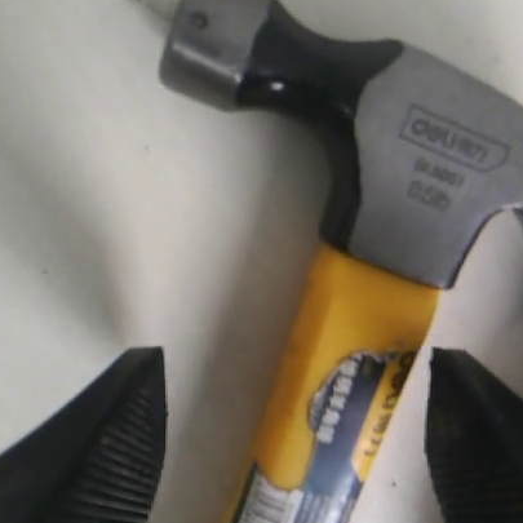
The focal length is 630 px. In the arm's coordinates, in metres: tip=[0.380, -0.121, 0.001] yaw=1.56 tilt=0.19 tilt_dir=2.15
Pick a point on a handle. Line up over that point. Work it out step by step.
Handle: pixel (363, 323)
Spot straight below the gripper: (304, 391)
Gap right in the picture ~ 0.011 m
Gap up in the picture ~ 0.013 m
Picture right, in the arm's axes = (cos(yaw), sin(yaw)) = (cos(1.56), sin(1.56)) = (0.011, 1.000)
Picture up, in the arm's axes = (-sin(yaw), cos(yaw)) = (-1.000, 0.011)
Move = gap right * picture right + gap up * picture up = 0.011 * (0.011, 1.000) + 0.013 * (-1.000, 0.011) = (-0.013, 0.011) m
Goal = tip + move = (0.380, -0.121) + (-0.013, 0.011) = (0.367, -0.110) m
Distance to move = sqrt((-0.013)**2 + 0.011**2) = 0.017 m
Lined up before moving (within 0.02 m)? 0.017 < 0.02, so yes
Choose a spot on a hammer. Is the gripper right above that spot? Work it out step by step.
Hammer: pixel (434, 153)
Spot straight below the gripper: (304, 391)
Gap right in the picture ~ 0.023 m
Gap up in the picture ~ 0.044 m
Picture right, in the arm's axes = (cos(yaw), sin(yaw)) = (cos(1.56), sin(1.56)) = (0.011, 1.000)
Picture up, in the arm's axes = (-sin(yaw), cos(yaw)) = (-1.000, 0.011)
Move = gap right * picture right + gap up * picture up = 0.023 * (0.011, 1.000) + 0.044 * (-1.000, 0.011) = (-0.044, 0.023) m
Goal = tip + move = (0.380, -0.121) + (-0.044, 0.023) = (0.336, -0.098) m
Distance to move = sqrt((-0.044)**2 + 0.023**2) = 0.050 m
Lined up (within 0.02 m)? 0.050 >= 0.02, so no
